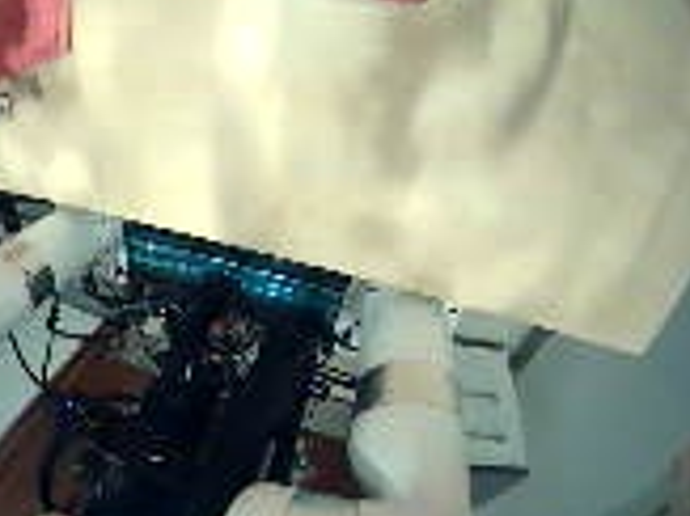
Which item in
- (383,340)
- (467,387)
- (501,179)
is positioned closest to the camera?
(501,179)

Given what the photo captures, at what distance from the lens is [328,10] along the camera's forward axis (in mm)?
203

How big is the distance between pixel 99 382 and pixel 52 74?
1724 millimetres

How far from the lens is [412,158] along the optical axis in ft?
0.868

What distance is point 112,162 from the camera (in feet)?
0.896

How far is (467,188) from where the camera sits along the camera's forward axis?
274 millimetres

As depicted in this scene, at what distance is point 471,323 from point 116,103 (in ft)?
4.464

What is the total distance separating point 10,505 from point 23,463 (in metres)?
0.219

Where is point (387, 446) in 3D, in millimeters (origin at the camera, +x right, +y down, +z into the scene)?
(39, 132, 219)

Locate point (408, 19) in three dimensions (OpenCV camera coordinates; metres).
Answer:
(0.060, -0.167, 0.206)

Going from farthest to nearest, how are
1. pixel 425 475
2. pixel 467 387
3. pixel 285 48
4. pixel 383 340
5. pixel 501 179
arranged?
pixel 467 387
pixel 383 340
pixel 501 179
pixel 285 48
pixel 425 475

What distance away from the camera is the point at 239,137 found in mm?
260

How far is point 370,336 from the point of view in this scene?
0.328m

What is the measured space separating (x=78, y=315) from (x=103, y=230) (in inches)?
65.10

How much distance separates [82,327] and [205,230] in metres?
1.746

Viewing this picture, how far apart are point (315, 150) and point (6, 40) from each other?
387mm

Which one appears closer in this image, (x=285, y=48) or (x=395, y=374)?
(x=285, y=48)

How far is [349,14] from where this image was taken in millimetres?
205

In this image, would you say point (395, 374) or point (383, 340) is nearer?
point (395, 374)

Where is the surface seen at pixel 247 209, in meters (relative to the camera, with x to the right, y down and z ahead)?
(-0.091, -0.048, 0.298)

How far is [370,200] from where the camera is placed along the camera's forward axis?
287 mm

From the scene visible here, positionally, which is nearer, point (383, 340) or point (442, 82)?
point (442, 82)

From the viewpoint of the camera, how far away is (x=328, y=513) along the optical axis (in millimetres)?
173
